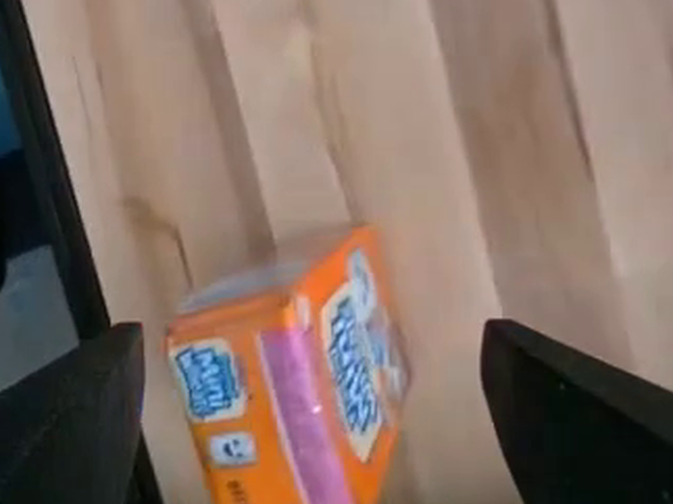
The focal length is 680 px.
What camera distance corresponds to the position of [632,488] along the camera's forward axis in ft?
0.243

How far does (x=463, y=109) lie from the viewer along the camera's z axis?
276 mm

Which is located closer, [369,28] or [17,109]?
[369,28]

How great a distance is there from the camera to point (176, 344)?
7.29 inches

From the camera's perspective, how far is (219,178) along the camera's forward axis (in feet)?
1.000

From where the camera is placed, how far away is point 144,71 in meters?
0.303

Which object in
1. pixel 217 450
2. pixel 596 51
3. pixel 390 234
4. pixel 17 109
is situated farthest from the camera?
pixel 17 109

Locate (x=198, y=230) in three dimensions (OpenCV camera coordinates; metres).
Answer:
(-0.065, -0.010, 0.312)

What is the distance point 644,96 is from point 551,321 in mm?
93

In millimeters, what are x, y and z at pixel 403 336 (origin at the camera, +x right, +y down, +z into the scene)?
(28, 36, 298)

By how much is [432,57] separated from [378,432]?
147 millimetres

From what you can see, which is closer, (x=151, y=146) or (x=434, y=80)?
(x=434, y=80)

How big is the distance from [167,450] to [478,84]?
0.229 m

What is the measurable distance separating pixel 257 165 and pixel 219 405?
140 millimetres

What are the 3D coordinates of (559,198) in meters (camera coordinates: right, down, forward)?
(0.086, -0.021, 0.275)

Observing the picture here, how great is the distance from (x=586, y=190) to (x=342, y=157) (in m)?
0.096

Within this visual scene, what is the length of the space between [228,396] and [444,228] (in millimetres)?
136

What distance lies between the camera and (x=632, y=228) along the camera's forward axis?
27.1 cm

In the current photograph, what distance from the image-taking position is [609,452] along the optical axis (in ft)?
0.255

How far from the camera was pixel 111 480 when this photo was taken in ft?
0.288

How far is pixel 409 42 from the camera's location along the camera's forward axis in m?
0.275

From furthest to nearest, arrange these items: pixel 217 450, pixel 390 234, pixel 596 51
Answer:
1. pixel 390 234
2. pixel 596 51
3. pixel 217 450

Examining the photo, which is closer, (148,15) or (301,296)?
(301,296)
